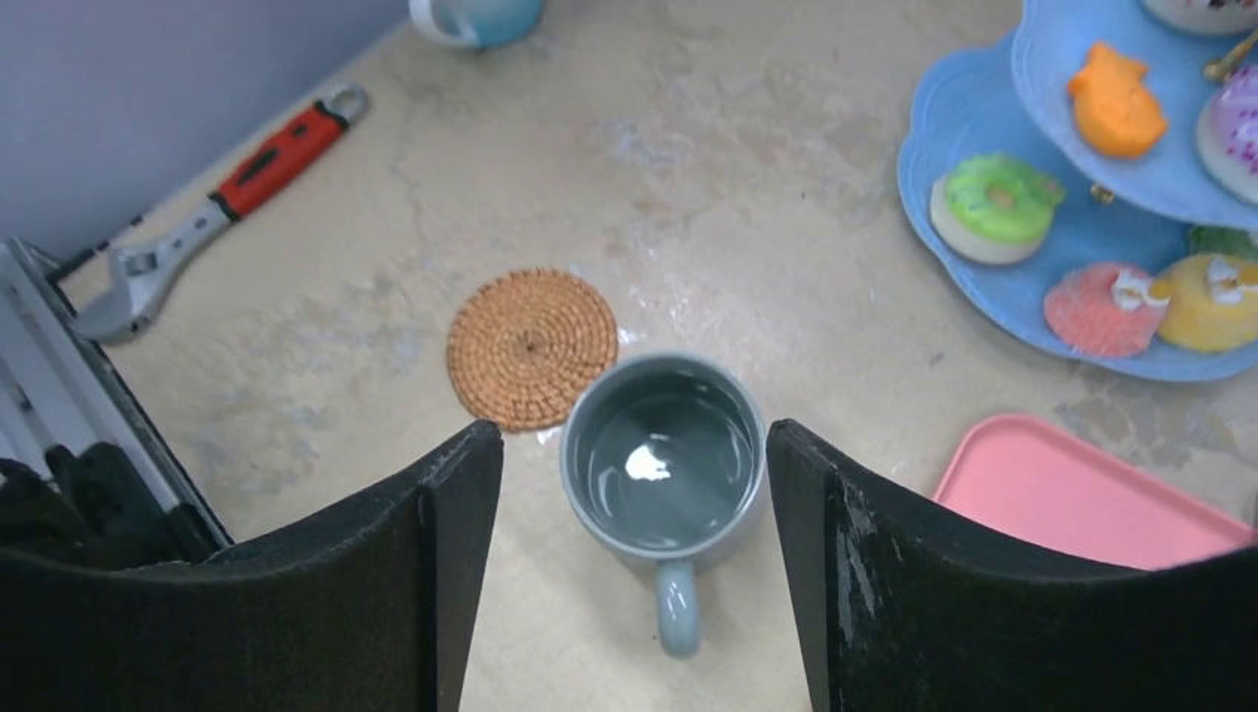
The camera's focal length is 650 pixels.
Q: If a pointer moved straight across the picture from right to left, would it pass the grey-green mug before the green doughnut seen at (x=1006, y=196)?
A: No
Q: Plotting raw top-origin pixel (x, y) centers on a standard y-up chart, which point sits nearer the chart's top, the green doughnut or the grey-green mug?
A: The grey-green mug
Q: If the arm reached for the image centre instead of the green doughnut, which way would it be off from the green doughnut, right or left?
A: Left
